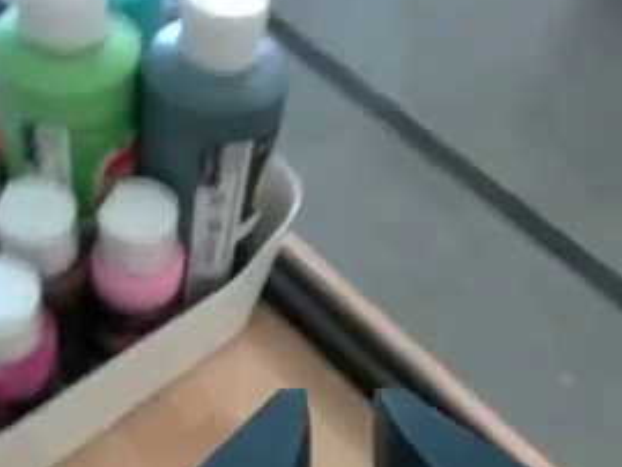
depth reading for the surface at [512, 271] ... 1.59 metres
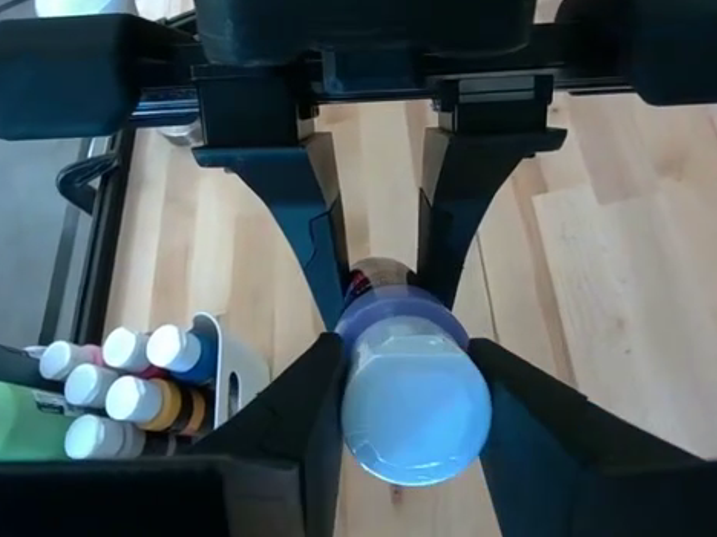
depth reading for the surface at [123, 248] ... 0.51 metres
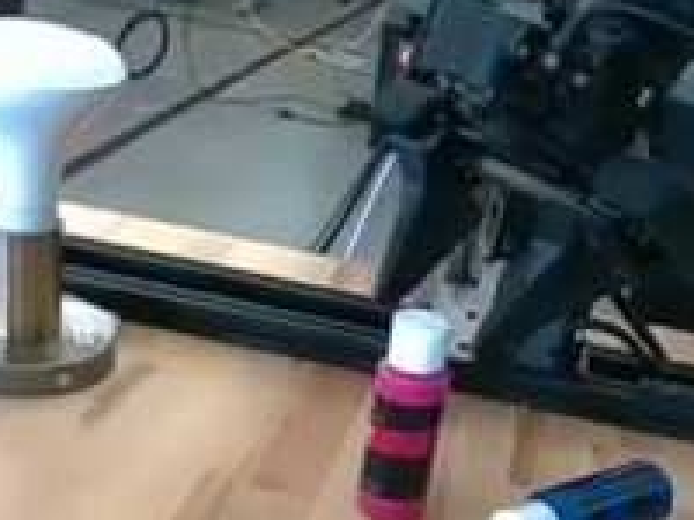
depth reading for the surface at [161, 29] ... 5.15 metres
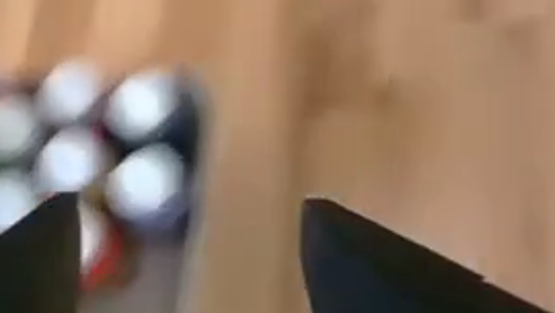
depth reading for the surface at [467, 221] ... 0.39 metres
